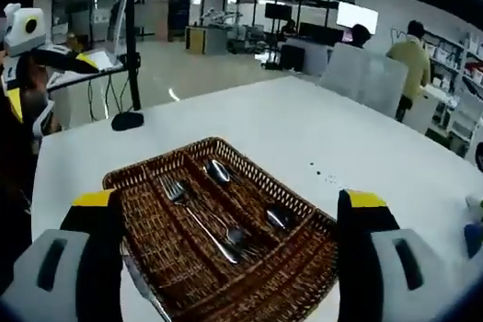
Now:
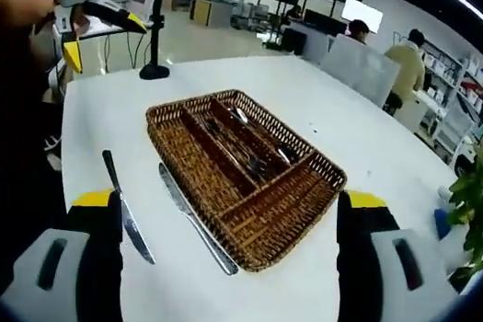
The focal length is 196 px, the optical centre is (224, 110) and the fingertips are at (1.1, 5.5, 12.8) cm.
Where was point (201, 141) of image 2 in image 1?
[168, 212]
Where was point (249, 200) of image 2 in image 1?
[225, 289]
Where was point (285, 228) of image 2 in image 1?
[274, 314]
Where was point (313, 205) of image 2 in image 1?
[313, 278]
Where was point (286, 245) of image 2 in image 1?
out of view
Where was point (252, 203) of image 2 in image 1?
[229, 291]
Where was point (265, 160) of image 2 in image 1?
[250, 230]
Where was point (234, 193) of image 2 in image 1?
[206, 277]
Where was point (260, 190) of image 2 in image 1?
[239, 279]
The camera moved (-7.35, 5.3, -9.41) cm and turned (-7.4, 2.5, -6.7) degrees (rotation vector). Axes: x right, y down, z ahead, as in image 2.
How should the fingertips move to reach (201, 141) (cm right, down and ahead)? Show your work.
Match in image 1: (168, 212)
Lens distortion: too large to triangulate
Estimated depth ≈ 38.1 cm
Right of the camera = (x - centre x) * depth / focal length = (201 - 224) * 38.1 / 196 = -4.5 cm
Down from the camera = (y - centre y) * depth / focal length = (141 - 110) * 38.1 / 196 = 6.0 cm
Offset = (right, down, depth) - fingertips = (-4.5, 6.0, 38.1) - (1.1, 5.5, 12.8) = (-5.6, 0.5, 25.3) cm
Is that point where the fingertips would close? no
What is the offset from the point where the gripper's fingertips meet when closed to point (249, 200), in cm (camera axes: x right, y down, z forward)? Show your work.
Match in image 1: (225, 289)
Lens distortion: too large to triangulate
Estimated depth ≈ 26.2 cm
Right of the camera ≈ 3.6 cm
Down from the camera ≈ 13.1 cm
Offset = (right, down, depth) - fingertips = (3.6, 13.1, 26.2) - (1.1, 5.5, 12.8) = (2.5, 7.6, 13.4) cm
Is that point where the fingertips would close? no
